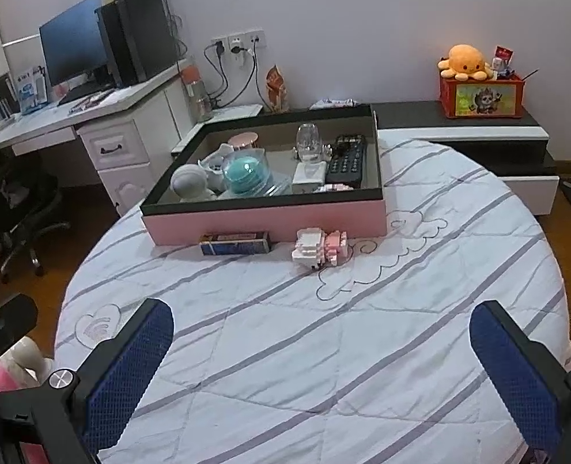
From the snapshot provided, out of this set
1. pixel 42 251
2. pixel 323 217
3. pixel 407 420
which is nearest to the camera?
pixel 407 420

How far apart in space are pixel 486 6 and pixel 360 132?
1.152 metres

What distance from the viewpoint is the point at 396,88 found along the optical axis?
1.398 meters

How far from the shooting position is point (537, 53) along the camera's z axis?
3.643 feet

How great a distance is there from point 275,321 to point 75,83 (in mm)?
2001

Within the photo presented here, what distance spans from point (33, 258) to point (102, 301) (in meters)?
1.767

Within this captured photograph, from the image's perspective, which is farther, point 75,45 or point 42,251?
point 42,251

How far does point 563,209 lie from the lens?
1223 millimetres

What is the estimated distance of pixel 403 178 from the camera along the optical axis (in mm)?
433

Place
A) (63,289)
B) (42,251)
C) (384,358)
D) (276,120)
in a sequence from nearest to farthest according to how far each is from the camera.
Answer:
(384,358)
(276,120)
(63,289)
(42,251)

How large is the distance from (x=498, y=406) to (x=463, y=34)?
1468 millimetres

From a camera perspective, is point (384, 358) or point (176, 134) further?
point (176, 134)

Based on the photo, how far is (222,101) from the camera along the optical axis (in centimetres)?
160.0

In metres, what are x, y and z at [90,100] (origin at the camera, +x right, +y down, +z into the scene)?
(-0.844, -0.536, 1.275)

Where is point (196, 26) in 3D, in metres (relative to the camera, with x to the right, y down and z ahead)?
(-0.428, -0.916, 1.386)

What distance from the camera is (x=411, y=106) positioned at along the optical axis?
1.365m

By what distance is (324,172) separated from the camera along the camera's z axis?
44.0 cm

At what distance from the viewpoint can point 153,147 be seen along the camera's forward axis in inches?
50.39

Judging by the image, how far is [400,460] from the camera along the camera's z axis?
19.0cm

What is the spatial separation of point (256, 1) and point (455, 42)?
861 millimetres

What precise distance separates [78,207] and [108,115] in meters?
1.268

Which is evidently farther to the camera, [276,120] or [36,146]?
[36,146]

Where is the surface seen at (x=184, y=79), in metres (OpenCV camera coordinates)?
(-0.460, -0.661, 1.429)
